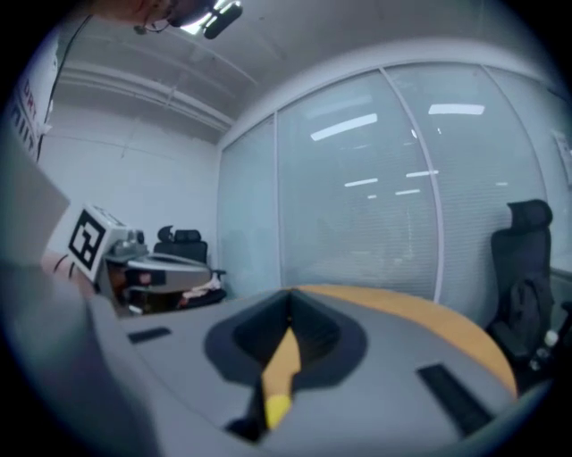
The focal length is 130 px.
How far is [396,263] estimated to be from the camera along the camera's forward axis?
2.047 ft

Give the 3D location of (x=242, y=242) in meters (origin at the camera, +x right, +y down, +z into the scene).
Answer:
(-0.496, 0.191, 1.415)

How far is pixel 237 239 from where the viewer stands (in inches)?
58.08

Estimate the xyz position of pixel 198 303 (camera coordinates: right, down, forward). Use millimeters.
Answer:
(-843, 748, 1025)

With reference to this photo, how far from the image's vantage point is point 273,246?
1.152 m

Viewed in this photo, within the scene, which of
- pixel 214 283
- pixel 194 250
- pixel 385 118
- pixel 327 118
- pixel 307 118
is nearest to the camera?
pixel 385 118

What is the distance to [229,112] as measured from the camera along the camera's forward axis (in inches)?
74.10

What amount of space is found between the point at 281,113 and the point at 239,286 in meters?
1.973

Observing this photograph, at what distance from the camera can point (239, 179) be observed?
1499mm

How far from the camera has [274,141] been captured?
118.5 cm

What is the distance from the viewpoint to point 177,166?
59.58 inches

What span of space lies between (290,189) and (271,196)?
0.218 m

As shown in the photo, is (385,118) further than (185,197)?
No

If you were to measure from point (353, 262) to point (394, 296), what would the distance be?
0.305m

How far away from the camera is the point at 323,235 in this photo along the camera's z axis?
0.893m

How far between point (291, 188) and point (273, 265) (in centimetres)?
67.0

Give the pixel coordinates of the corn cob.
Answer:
[277,409]

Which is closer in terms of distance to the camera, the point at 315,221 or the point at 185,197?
the point at 315,221
